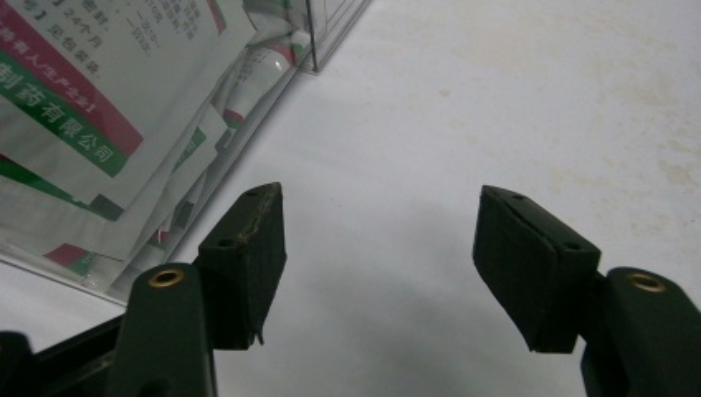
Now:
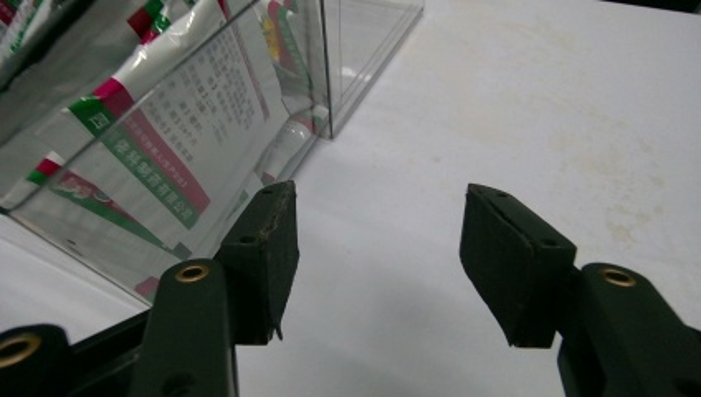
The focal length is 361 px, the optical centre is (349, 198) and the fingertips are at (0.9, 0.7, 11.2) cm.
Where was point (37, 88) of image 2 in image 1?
out of view
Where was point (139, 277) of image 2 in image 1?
[41, 241]
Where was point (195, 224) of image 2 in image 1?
[122, 169]
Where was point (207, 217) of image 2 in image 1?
[141, 161]
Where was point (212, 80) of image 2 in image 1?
out of view
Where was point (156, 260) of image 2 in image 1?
[64, 219]
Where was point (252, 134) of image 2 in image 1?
[200, 49]
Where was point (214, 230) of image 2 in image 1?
[155, 180]
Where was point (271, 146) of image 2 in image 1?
[235, 74]
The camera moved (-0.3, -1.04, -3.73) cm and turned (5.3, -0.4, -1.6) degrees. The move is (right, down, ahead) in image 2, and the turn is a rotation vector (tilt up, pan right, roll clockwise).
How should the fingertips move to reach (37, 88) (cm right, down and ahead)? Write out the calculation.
Same point in image 1: out of view, so can't triangulate
Estimated depth ≈ 9.7 cm
Right of the camera = (x - centre x) · depth / focal length = (37 - 349) · 9.7 / 361 = -8.4 cm
Down from the camera = (y - centre y) · depth / focal length = (88 - 198) · 9.7 / 361 = -3.0 cm
Offset = (right, down, depth) - fingertips = (-8.4, -3.0, 9.7) - (0.9, 0.7, 11.2) = (-9.3, -3.7, -1.5) cm
Between the fingers? no
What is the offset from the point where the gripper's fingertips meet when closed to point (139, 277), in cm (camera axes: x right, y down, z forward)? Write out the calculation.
Same point in image 1: (41, 241)
Lens distortion: small
Corrected for the turn = (41, 241) rotated by (-5.3, 0.4, 1.6) degrees = (39, 266)
Parallax in x = 39 - 139 = -100 px
Pixels from centre = 39 - 349 = -310 px
Depth = (focal length · move right - pixels from centre · move ahead) / parallax = (361 · (-0.3) - (-310) · (-3.73)) / (-100) = (-108.3 - 1156.3) / (-100) = -1264.6 / (-100) = 12.6 cm
Right of the camera = (x - centre x) · depth / focal length = (139 - 349) · 12.6 / 361 = -7.3 cm
Down from the camera = (y - centre y) · depth / focal length = (277 - 198) · 12.6 / 361 = 2.8 cm
Offset = (right, down, depth) - fingertips = (-7.3, 2.8, 12.6) - (0.9, 0.7, 11.2) = (-8.2, 2.1, 1.4) cm
Between the fingers? no
